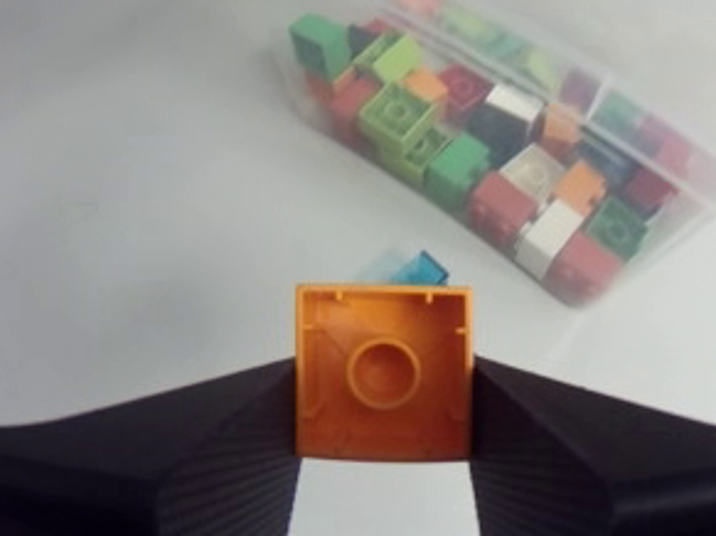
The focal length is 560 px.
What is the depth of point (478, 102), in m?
0.216
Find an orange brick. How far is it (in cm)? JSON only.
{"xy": [385, 372], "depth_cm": 9.2}
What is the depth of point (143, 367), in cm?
28.3
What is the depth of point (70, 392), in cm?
27.4
